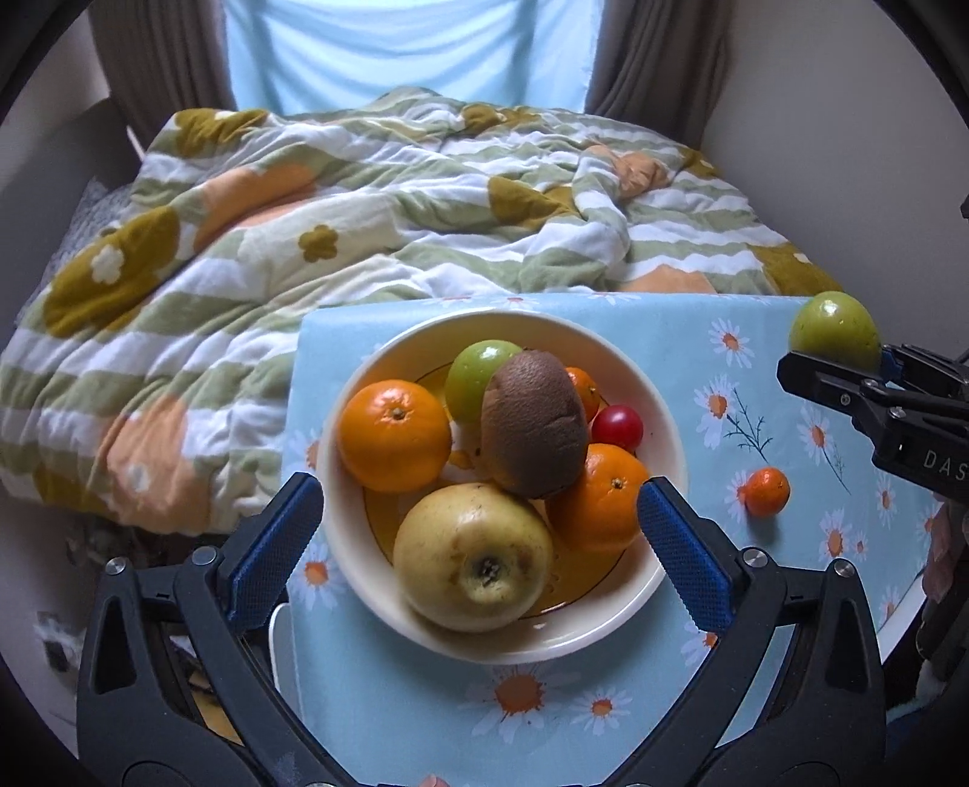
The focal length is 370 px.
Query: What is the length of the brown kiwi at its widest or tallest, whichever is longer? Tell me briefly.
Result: Best guess, 6.5 cm.
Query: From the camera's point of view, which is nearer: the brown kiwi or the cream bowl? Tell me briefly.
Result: The brown kiwi, by the look of it.
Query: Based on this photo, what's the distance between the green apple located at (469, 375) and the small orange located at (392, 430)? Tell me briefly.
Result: approx 4.7 cm
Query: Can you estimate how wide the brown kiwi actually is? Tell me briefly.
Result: Looks like 4.6 cm.
